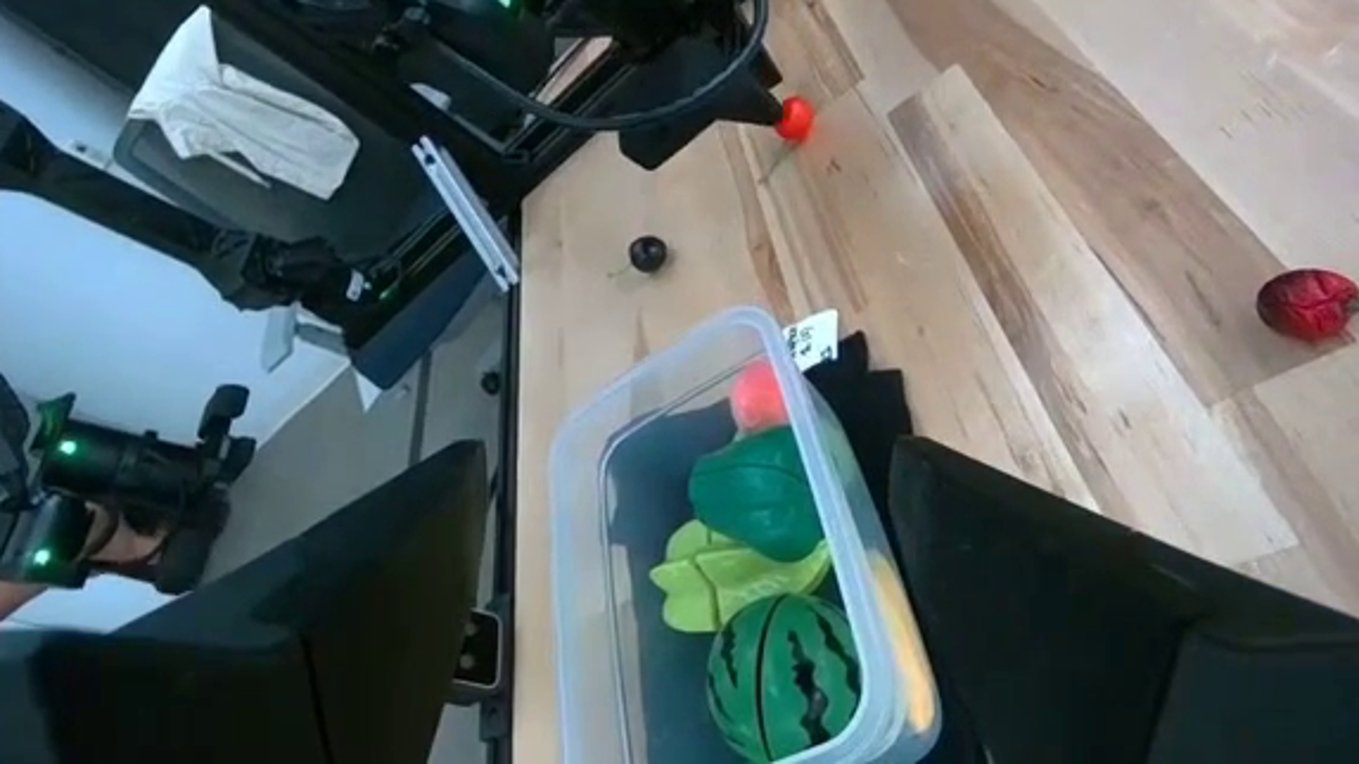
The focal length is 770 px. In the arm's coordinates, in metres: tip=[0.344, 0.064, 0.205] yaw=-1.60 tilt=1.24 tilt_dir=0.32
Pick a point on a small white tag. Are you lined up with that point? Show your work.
Small white tag: at (814, 333)
Where the gripper would land if it went straight down: (1173, 754)
Error right in the image ≈ -0.075 m
Error up in the image ≈ 0.200 m
Image right, in the arm's axes = (cos(yaw), sin(yaw)) = (cos(-1.60), sin(-1.60)) = (-0.029, -1.000)
Image up, in the arm's axes = (-sin(yaw), cos(yaw)) = (1.000, -0.029)
Move = error right × image right + error up × image up = -0.075 × (-0.029, -1.000) + 0.200 × (1.000, -0.029) = (0.202, 0.069) m
New position = tip + move = (0.344, 0.064) + (0.202, 0.069) = (0.546, 0.133) m
Distance to move = √(0.202² + 0.069²) = 0.213 m
Lined up (within 0.02 m)? 0.213 ≥ 0.02, so no
